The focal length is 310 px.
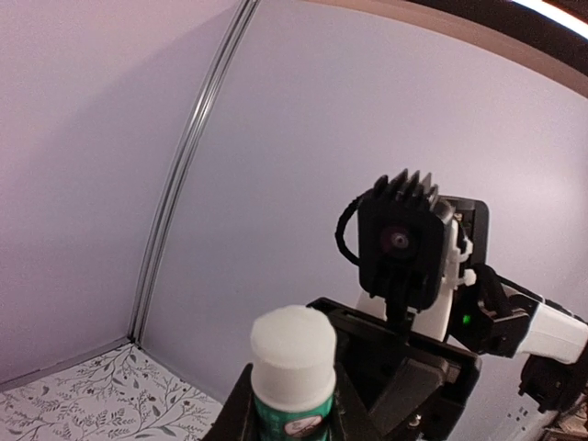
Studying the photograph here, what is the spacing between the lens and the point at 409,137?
1.853 ft

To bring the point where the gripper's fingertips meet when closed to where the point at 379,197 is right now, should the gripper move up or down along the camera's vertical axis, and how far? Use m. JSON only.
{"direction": "up", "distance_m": 0.059}

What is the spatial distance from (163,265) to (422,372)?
2.278ft

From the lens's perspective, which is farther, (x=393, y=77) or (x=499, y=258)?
(x=393, y=77)

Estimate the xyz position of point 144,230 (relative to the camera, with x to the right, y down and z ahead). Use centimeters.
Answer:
(-33.6, 3.1, 66.4)

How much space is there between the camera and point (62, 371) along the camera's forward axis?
0.454 meters

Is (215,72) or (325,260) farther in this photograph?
(215,72)

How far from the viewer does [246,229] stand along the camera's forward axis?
648 millimetres

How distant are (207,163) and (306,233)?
27.3cm

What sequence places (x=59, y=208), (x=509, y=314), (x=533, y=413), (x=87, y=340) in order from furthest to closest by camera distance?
1. (x=87, y=340)
2. (x=59, y=208)
3. (x=533, y=413)
4. (x=509, y=314)

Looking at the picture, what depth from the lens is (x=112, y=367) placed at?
1.801 ft

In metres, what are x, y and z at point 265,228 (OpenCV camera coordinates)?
(-0.052, 0.024, 0.637)

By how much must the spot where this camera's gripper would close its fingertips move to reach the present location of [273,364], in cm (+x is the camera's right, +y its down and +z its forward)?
(-0.4, -2.3, -3.8)

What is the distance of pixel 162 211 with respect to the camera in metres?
0.686

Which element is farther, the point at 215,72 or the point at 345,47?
the point at 215,72

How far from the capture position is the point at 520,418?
300mm

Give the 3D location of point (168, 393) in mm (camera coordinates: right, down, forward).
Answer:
(-259, 373, 554)

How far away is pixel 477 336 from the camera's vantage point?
19.5 cm

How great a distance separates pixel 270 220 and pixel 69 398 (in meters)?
0.538

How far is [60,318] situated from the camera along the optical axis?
0.477 m

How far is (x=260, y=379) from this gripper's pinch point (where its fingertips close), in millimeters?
40

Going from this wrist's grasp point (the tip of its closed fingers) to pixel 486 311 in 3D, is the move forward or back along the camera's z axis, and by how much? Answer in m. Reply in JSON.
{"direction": "forward", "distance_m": 0.099}

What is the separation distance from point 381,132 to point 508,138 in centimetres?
26.6

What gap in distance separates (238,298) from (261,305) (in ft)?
0.177

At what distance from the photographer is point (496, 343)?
0.627 feet

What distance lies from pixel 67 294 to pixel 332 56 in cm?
72.5

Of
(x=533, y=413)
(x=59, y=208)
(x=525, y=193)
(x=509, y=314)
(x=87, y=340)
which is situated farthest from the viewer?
(x=87, y=340)
